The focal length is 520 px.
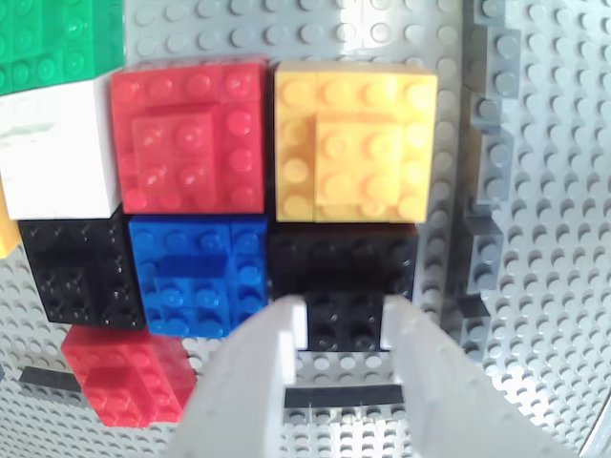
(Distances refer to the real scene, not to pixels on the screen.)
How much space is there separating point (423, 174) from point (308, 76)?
0.03m

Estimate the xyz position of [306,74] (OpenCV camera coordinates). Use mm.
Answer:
(-3, -24, 94)

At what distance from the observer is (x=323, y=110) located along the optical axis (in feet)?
0.32

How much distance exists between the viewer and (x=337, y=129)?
0.305 ft

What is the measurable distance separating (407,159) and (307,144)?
20 mm

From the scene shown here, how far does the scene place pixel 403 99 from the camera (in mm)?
96

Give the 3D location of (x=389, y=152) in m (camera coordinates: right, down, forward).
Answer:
(0.012, -0.010, 0.094)

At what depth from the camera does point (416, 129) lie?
98 mm

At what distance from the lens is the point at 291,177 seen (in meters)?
0.10

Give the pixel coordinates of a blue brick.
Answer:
(199, 277)

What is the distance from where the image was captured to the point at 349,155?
9.4cm

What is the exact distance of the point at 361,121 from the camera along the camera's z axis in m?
0.09

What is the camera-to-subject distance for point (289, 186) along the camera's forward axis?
103 millimetres

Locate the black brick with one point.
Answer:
(343,281)
